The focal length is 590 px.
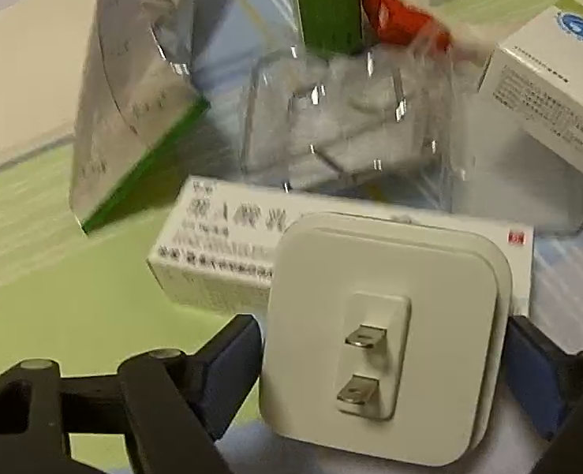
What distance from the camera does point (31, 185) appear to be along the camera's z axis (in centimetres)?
27.7

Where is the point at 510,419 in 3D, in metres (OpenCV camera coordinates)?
(0.069, 0.061, 0.177)

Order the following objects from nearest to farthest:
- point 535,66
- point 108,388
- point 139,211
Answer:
point 108,388
point 535,66
point 139,211

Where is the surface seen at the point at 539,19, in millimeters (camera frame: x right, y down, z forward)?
(85, -75, 181)

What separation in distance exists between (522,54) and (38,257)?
0.216m

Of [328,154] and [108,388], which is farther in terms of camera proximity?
[328,154]

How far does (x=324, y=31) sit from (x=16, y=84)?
0.646 feet

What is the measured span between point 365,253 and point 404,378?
0.030 meters

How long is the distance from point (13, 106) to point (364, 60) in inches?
8.29

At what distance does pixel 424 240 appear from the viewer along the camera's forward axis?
12.7 cm

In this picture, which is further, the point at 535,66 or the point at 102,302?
the point at 102,302

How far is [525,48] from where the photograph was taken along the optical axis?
172 millimetres

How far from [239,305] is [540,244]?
118 mm

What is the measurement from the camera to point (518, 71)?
17.1cm

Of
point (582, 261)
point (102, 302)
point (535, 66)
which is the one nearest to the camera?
point (535, 66)

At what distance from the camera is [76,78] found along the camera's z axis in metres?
0.322

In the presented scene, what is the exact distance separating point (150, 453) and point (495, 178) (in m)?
0.199

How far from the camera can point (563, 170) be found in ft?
0.730

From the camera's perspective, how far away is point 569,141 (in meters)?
0.171

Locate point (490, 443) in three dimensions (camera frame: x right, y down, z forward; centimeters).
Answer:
(6.2, 6.8, 17.4)

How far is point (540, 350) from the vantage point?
111 mm

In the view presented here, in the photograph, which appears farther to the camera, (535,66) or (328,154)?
(328,154)

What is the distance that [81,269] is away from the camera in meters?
0.244
